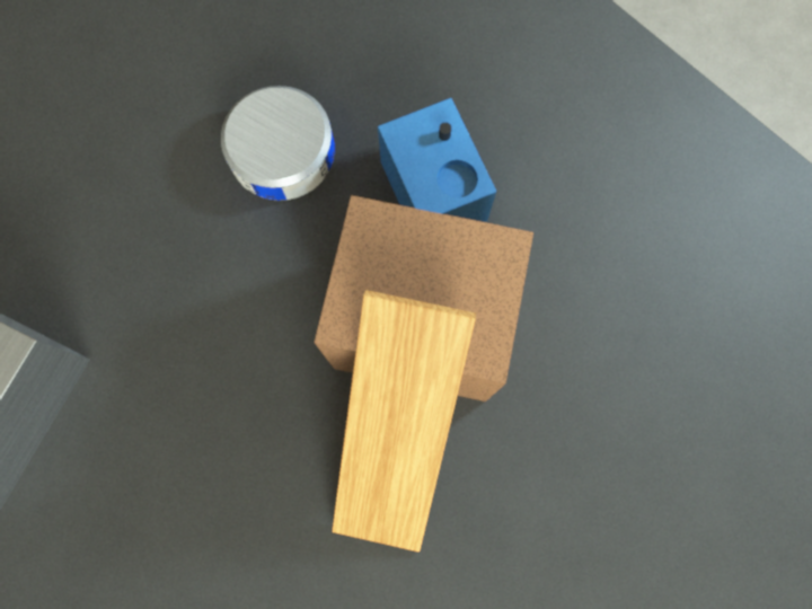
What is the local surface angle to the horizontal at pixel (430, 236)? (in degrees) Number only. 0
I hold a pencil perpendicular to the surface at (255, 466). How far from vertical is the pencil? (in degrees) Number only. 0
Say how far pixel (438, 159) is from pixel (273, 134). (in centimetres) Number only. 13.2
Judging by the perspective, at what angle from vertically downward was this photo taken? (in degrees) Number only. 13
